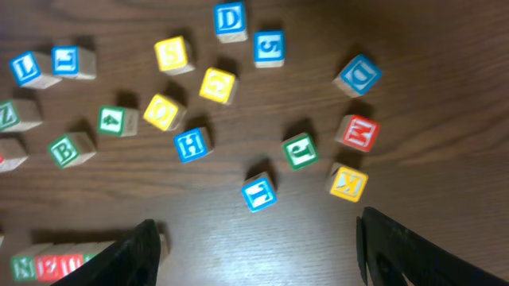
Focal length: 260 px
Looking at this photo, which side of the block at (359, 75) holds the yellow cube at (218, 90), right or left?
left

After turning the image a quarter turn counterclockwise, would the yellow cube at (218, 90) sit below or above the block at (359, 75)?
below

